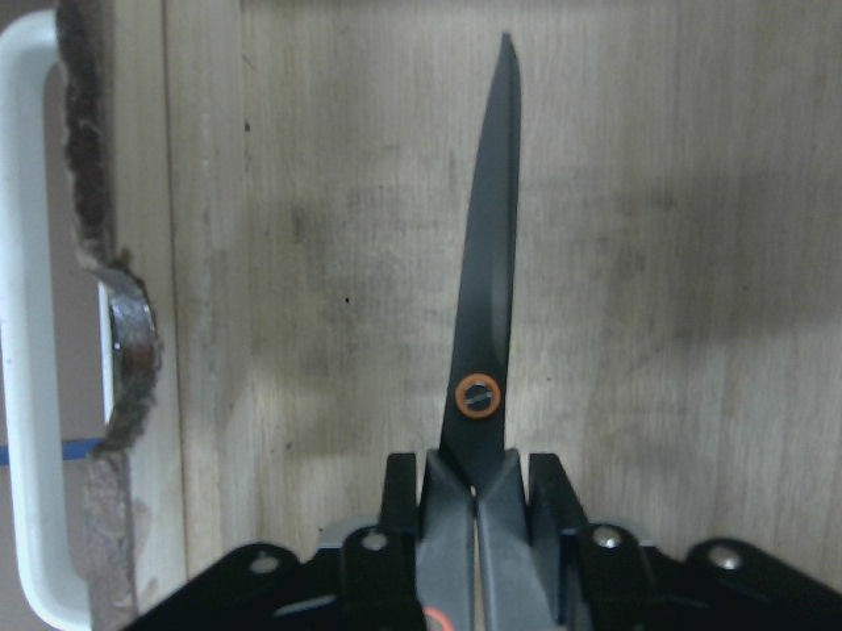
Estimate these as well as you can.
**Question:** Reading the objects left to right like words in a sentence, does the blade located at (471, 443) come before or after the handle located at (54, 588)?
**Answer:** After.

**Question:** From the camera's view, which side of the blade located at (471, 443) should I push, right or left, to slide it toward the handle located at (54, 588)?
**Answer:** Right.

